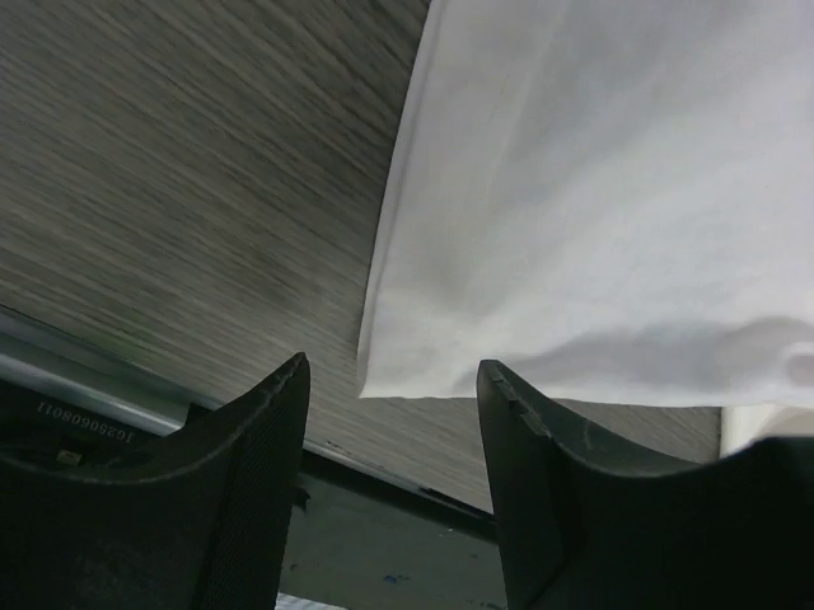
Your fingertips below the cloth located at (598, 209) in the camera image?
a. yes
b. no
a.
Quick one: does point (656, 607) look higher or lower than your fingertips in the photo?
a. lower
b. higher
a.
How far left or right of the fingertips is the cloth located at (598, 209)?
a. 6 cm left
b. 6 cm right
b.
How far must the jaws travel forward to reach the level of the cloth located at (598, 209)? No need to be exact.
4 cm
